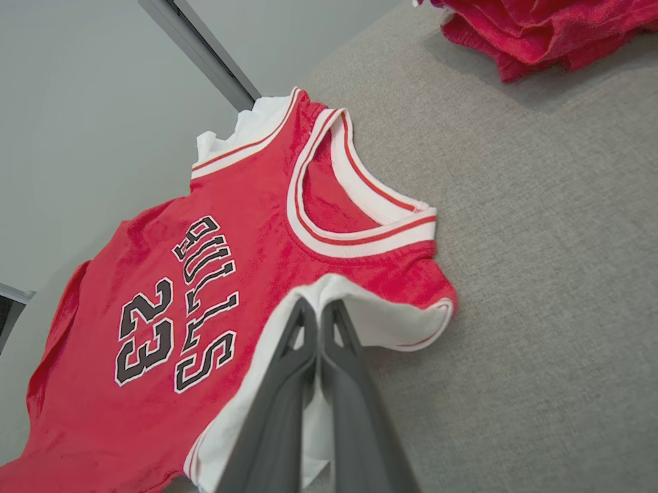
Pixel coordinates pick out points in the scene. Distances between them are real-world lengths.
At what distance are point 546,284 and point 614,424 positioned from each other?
6.3 centimetres

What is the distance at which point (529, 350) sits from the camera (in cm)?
15.2

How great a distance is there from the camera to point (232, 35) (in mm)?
678

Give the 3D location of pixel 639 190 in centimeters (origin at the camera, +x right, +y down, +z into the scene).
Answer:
(14.6, -2.7, 16.4)

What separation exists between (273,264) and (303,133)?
13.2 centimetres

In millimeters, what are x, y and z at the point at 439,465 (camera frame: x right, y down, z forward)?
(50, 98, 146)

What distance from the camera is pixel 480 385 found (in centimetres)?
15.4

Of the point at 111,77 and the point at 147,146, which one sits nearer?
the point at 111,77

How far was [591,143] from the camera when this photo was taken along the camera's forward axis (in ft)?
0.614

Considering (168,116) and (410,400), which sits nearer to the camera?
(410,400)

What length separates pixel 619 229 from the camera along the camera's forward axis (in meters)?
0.159

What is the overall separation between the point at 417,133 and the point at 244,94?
625mm

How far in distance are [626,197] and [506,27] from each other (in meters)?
0.117

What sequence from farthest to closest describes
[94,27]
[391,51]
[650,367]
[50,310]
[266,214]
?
[94,27] > [50,310] > [391,51] > [266,214] > [650,367]

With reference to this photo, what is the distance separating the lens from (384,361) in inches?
7.11

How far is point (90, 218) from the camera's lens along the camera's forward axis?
92.8 centimetres

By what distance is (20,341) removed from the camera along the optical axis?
516 millimetres

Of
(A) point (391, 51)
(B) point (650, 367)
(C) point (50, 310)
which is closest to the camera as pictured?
(B) point (650, 367)

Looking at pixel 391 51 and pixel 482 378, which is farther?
pixel 391 51

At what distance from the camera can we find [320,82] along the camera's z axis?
39.2cm

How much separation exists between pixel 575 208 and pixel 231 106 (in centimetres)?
75.3

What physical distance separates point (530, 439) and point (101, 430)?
1.021ft

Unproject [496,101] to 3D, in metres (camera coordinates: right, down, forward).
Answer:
(0.110, -0.095, 0.233)
